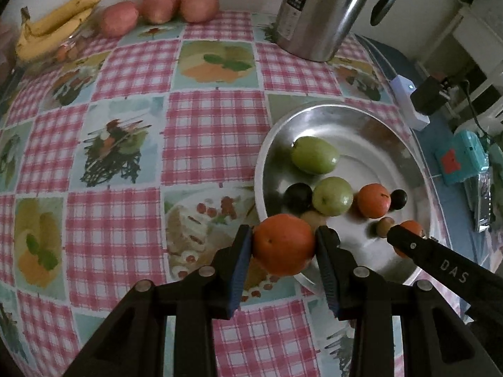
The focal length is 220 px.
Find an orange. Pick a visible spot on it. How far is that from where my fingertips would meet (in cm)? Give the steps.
Where the fingertips would meet: pixel (280, 230), depth: about 13.1 cm
Orange: pixel (282, 248), depth: about 10.1 cm
Ahead = object depth - fingertip depth = 10.1 - 13.1 = -3.0 cm
Right of the fingertips: about 0.1 cm
Down from the fingertips: about 0.1 cm
Distance = sqrt(ahead^2 + right^2 + down^2) = sqrt((-3.0)^2 + 0.1^2 + 0.1^2) = 3.0 cm
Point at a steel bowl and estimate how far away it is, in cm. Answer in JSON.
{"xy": [351, 117], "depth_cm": 26.3}
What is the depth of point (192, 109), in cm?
22.9
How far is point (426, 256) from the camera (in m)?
0.100
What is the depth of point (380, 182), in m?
0.263
